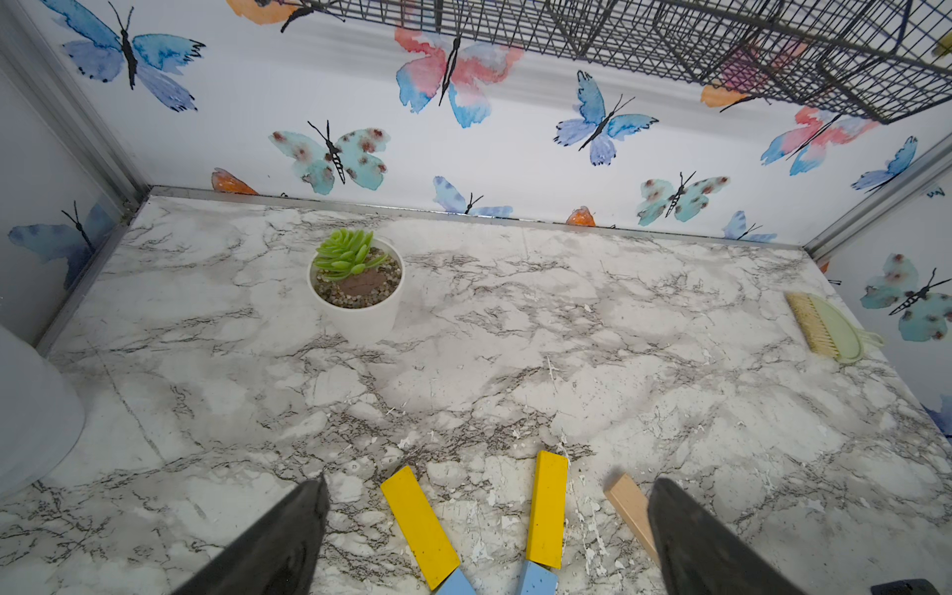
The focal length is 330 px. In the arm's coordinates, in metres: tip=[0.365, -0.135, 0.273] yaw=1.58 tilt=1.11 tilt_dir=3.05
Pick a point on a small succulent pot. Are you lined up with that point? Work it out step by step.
Small succulent pot: pixel (357, 288)
Going straight down, the gripper lands at: (421, 539)
Gap right in the image ~ -0.086 m
Gap up in the image ~ 0.187 m
Image right, in the arm's axes = (cos(yaw), sin(yaw)) = (cos(1.58), sin(1.58)) = (-0.009, 1.000)
Image up, in the arm's axes = (-sin(yaw), cos(yaw)) = (-1.000, -0.009)
Move = gap right * image right + gap up * image up = -0.086 * (-0.009, 1.000) + 0.187 * (-1.000, -0.009) = (-0.186, -0.088) m
New position = tip + move = (0.365, -0.135) + (-0.186, -0.088) = (0.179, -0.223) m
Length of the move = sqrt((-0.186)**2 + (-0.088)**2) = 0.206 m
Lined up (within 0.02 m)? 0.206 >= 0.02, so no
